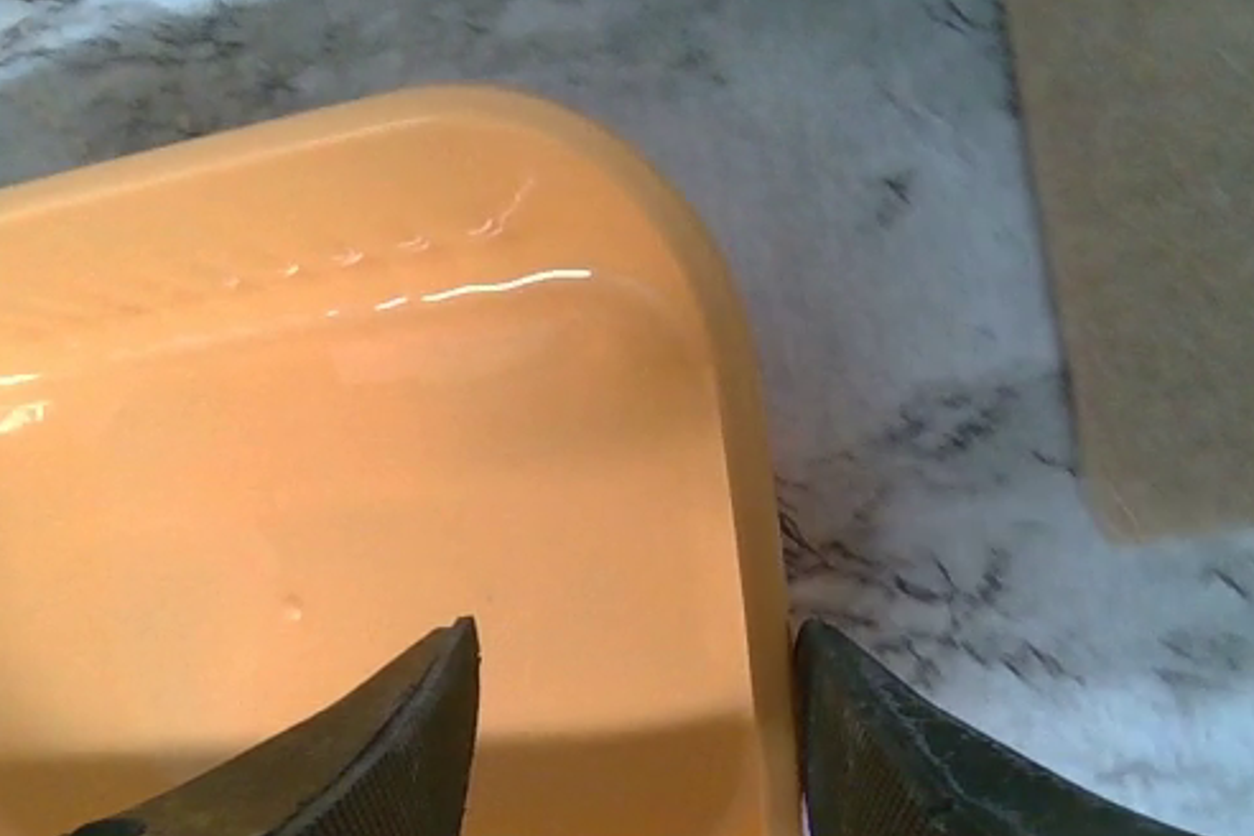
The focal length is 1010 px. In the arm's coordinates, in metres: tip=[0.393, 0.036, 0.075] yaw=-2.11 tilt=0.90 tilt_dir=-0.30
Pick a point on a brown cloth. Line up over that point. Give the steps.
Brown cloth: pixel (1242, 80)
Where the gripper would land: (698, 620)
Offset right in the image ≈ 0.097 m
Offset up in the image ≈ 0.097 m
Image right, in the arm's axes = (cos(yaw), sin(yaw)) = (cos(-2.11), sin(-2.11)) = (-0.513, -0.858)
Image up, in the arm's axes = (-sin(yaw), cos(yaw)) = (0.858, -0.513)
Move = offset right × image right + offset up × image up = 0.097 × (-0.513, -0.858) + 0.097 × (0.858, -0.513) = (0.033, -0.133) m
Goal = tip + move = (0.393, 0.036) + (0.033, -0.133) = (0.426, -0.097) m
Length of the move = √(0.033² + (-0.133)²) = 0.137 m
Lined up to begin with (within 0.02 m)? 0.137 ≥ 0.02, so no
